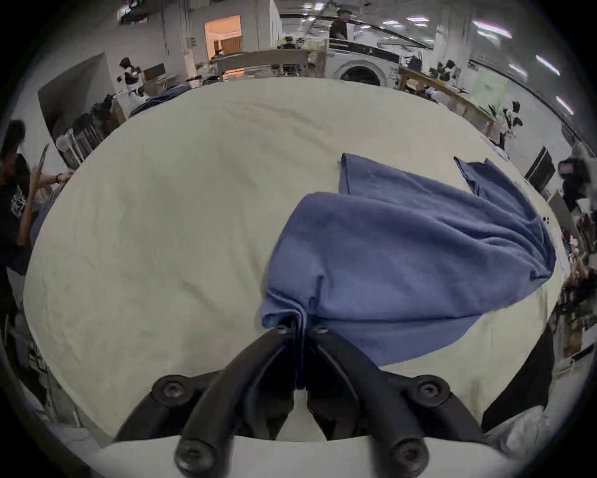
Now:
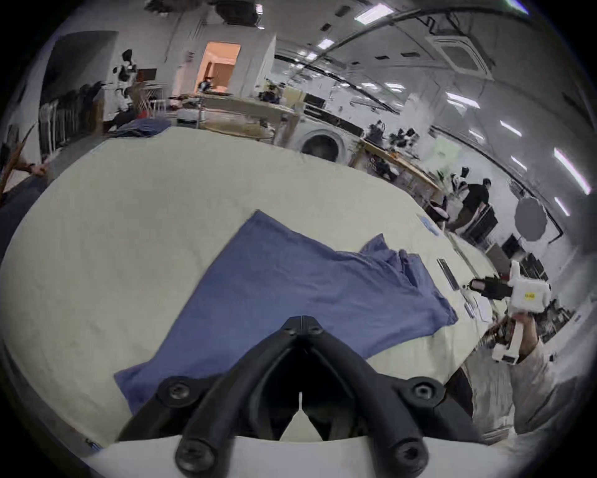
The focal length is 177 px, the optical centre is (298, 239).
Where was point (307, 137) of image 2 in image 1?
[341, 72]
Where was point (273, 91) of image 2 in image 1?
[291, 42]
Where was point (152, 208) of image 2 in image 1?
[171, 135]
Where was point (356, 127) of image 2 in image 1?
[390, 54]
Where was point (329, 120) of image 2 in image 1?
[359, 50]
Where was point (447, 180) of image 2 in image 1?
[500, 116]
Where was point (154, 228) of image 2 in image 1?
[171, 146]
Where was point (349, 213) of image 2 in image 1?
[408, 118]
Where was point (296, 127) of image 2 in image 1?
[326, 64]
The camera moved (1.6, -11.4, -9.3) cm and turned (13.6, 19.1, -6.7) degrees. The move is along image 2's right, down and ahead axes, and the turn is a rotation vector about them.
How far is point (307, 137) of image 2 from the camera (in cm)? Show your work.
Same point in image 1: (341, 72)
Lens distortion: too large to triangulate
Depth by eye ≈ 136.5 cm
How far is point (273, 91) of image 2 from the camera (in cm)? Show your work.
Same point in image 1: (291, 42)
Lens distortion: too large to triangulate
Depth by eye ≈ 203.7 cm
